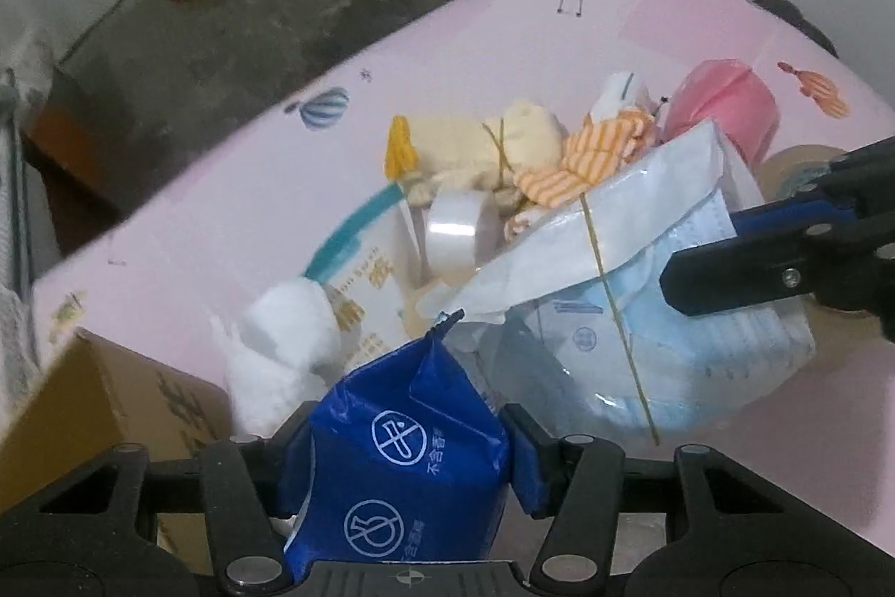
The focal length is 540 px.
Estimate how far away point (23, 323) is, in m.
0.422
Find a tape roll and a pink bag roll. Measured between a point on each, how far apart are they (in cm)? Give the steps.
Tape roll: at (464, 224), depth ≈ 25.3 cm
Pink bag roll: at (721, 89), depth ≈ 23.8 cm
Gap across the image ≈ 15.9 cm
Depth gap = 25.3 - 23.8 = 1.5 cm
Straight-line distance = sqrt(gap across the image^2 + depth gap^2) = sqrt(15.9^2 + 1.5^2) = 16.0 cm
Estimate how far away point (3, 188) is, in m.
0.562
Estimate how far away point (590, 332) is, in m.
0.154
